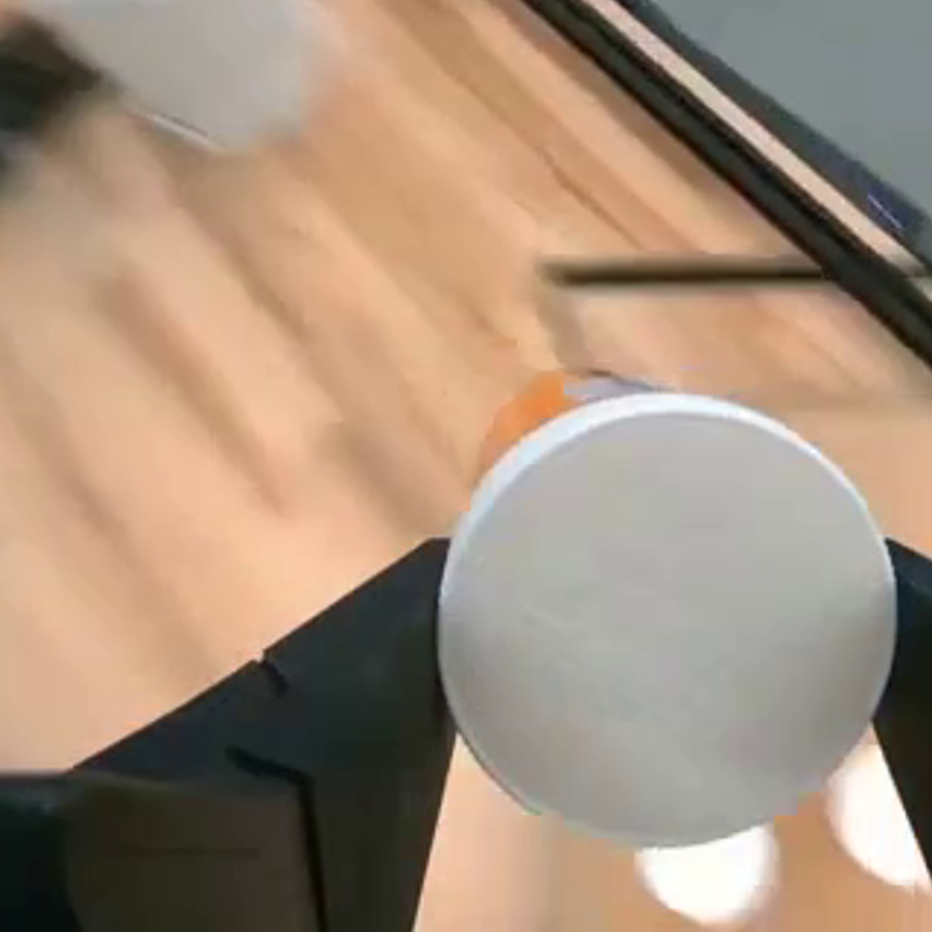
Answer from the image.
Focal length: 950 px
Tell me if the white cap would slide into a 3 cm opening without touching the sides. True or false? False
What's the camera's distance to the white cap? Close to 9.2 cm.
